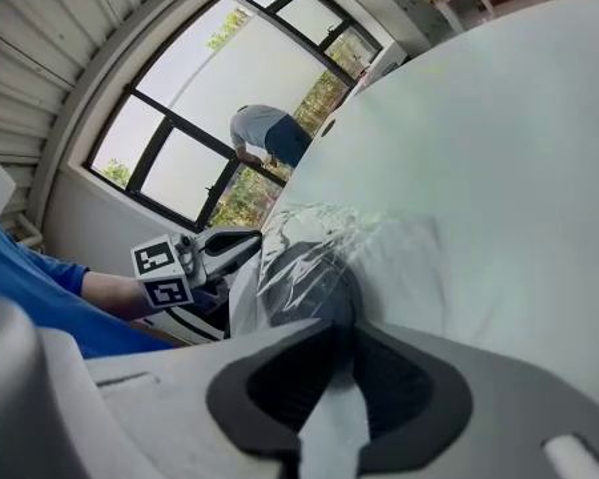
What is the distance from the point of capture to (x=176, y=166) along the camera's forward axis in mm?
2041

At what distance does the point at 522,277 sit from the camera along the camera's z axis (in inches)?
2.33

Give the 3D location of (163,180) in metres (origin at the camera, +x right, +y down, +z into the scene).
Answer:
(-1.532, -0.613, 2.037)

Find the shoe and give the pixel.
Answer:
(304, 281)

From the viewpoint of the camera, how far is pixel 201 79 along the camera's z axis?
181.7cm

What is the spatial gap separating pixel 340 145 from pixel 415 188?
24.7cm

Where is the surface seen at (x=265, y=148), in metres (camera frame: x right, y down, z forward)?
(-0.317, -0.783, 1.662)

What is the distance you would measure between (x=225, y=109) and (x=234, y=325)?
2365 mm

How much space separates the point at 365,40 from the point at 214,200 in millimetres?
3123

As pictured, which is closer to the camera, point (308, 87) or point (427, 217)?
point (427, 217)

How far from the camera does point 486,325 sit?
6.8cm

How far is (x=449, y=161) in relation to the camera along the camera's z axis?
0.402 feet

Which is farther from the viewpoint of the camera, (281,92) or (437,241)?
(281,92)

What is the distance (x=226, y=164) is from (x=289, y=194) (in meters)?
1.98

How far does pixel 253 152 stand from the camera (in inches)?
85.34

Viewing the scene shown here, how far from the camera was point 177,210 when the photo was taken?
2167mm

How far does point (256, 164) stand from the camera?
86.31 inches

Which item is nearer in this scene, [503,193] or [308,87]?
[503,193]
